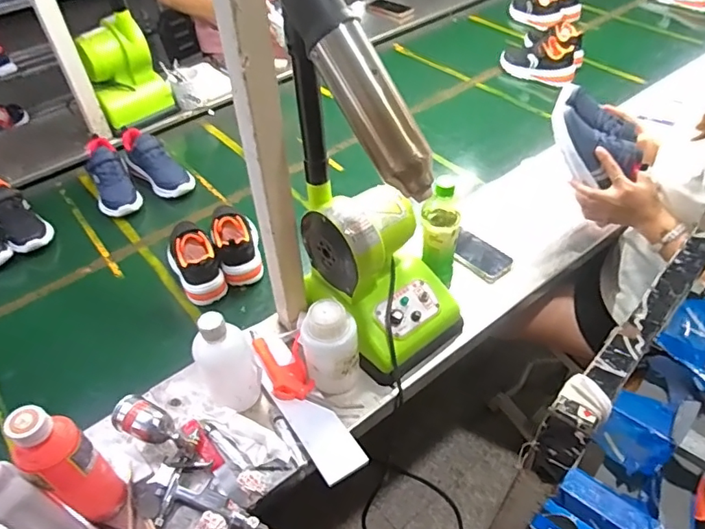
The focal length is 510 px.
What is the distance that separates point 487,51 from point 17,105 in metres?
1.756

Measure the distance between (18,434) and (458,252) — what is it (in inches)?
29.46

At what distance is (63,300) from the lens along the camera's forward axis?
986 millimetres

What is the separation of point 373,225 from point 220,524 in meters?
0.454

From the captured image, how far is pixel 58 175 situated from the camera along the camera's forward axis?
124.7 cm

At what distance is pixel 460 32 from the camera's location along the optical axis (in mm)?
1894

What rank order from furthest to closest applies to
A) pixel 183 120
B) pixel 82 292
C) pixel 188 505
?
pixel 183 120
pixel 82 292
pixel 188 505

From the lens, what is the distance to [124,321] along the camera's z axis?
37.95 inches

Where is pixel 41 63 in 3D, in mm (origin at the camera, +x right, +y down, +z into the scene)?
(-1183, -741, 2047)

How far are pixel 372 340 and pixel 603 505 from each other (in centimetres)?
47.6

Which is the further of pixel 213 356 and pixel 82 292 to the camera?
pixel 82 292

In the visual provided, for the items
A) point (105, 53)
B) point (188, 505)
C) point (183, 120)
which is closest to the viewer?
point (188, 505)

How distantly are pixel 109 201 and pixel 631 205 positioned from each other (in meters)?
1.049

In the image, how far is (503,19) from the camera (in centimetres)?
196.8

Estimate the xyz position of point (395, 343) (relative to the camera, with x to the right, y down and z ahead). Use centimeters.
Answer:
(6.5, 12.6, 76.9)

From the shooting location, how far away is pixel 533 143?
57.25 inches

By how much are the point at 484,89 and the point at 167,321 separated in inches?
45.59

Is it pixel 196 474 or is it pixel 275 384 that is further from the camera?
pixel 275 384

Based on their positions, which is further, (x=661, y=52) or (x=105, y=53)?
(x=661, y=52)

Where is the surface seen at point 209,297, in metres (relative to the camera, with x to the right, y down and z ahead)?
(-0.269, 0.069, 0.951)

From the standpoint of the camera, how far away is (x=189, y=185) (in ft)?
3.964

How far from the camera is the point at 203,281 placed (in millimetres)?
946

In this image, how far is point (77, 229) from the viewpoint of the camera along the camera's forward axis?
3.705ft
